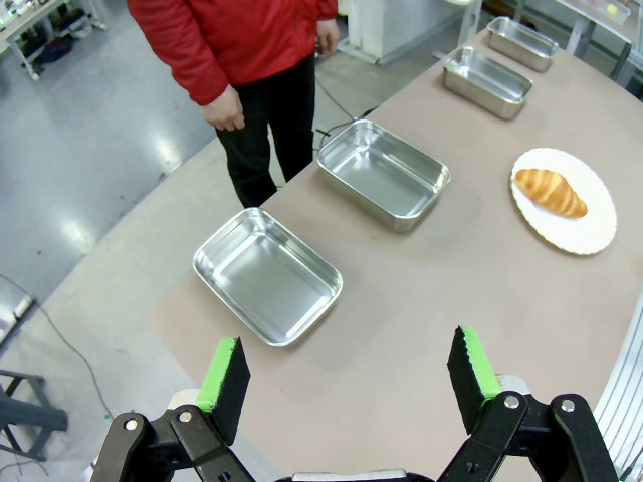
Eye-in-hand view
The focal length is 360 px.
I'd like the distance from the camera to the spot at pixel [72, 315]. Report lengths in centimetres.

145.9

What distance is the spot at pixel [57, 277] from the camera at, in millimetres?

1559

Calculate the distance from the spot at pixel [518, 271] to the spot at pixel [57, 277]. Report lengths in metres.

1.995

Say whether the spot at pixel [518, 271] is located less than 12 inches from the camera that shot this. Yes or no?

no

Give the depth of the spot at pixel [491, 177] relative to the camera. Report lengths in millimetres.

577

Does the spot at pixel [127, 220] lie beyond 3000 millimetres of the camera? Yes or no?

no

